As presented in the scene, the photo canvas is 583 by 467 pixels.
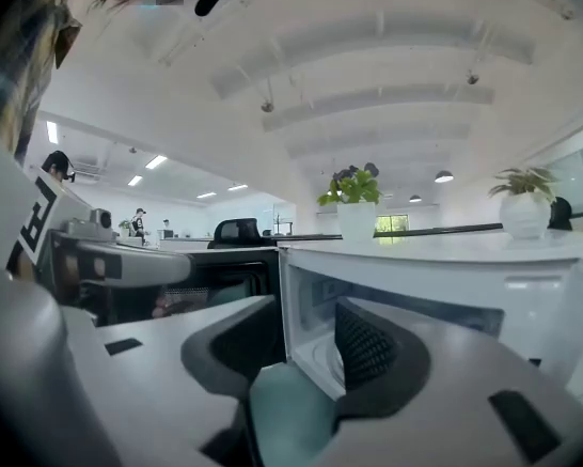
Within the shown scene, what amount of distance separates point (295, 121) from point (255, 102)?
1.019 meters

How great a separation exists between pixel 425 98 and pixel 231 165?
4.193 metres

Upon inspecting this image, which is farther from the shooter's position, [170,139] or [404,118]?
[404,118]

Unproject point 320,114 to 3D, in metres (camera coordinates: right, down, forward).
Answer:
(0.601, -2.592, 2.938)

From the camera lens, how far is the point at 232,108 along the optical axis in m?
2.539

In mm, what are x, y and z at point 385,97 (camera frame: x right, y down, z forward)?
(1808, -2646, 2182)

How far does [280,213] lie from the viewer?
5612 mm

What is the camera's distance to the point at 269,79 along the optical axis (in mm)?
1954

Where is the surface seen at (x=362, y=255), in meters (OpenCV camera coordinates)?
(0.068, 0.023, 0.146)

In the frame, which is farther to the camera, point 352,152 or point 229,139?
point 352,152

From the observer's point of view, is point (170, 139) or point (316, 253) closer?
point (316, 253)

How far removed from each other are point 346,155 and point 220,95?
3.528m

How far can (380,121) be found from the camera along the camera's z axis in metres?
2.815

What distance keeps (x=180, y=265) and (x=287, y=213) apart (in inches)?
219.38

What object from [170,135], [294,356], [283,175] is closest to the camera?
[294,356]

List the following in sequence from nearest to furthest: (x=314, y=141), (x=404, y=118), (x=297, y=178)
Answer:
(x=404, y=118) → (x=314, y=141) → (x=297, y=178)

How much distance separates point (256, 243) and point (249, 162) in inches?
116.42

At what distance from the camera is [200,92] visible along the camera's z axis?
1894 mm

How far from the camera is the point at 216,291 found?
264 millimetres

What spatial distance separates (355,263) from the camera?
155mm

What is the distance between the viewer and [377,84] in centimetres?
194.7

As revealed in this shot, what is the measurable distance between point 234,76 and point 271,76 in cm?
61.6

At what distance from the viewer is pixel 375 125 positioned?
2.973 meters
